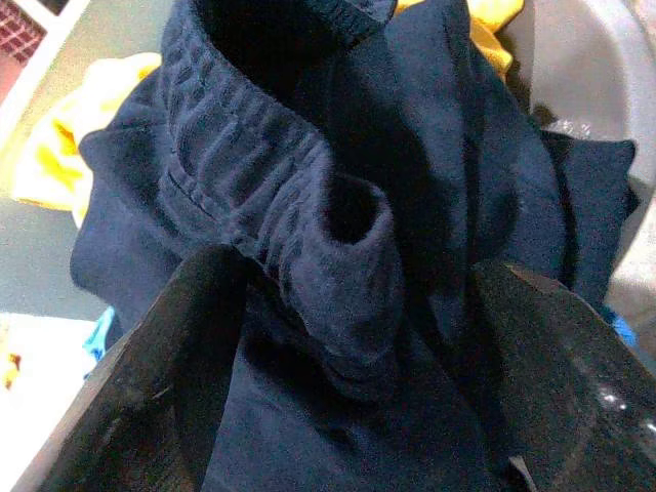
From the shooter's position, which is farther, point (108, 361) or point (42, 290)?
point (42, 290)

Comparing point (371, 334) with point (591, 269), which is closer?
point (371, 334)

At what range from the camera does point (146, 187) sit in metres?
0.113

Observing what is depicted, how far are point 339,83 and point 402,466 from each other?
0.102 m

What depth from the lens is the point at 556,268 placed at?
4.90 inches

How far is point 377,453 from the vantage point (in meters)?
0.094

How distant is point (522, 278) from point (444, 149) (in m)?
0.046

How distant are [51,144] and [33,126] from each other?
0.111ft

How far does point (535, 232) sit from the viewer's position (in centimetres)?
12.6

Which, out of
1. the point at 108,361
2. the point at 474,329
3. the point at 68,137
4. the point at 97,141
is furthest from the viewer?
the point at 68,137

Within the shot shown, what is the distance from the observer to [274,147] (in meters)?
0.084

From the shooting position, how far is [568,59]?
0.789 ft

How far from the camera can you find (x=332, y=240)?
0.227ft

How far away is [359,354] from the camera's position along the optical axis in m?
0.079

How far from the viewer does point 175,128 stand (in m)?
0.095

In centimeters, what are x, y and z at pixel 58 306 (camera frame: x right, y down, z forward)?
(-19.3, 4.0, 29.1)

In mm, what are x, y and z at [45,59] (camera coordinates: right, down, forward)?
(-191, -126, 274)

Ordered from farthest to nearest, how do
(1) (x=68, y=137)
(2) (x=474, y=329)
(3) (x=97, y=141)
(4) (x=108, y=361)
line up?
(1) (x=68, y=137)
(3) (x=97, y=141)
(2) (x=474, y=329)
(4) (x=108, y=361)

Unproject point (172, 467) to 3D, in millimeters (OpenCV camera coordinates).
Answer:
(-24, 33, 62)

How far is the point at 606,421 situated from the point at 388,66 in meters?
0.102

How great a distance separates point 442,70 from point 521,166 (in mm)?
40

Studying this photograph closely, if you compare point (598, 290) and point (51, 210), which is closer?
point (598, 290)

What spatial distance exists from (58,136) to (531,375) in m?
0.279
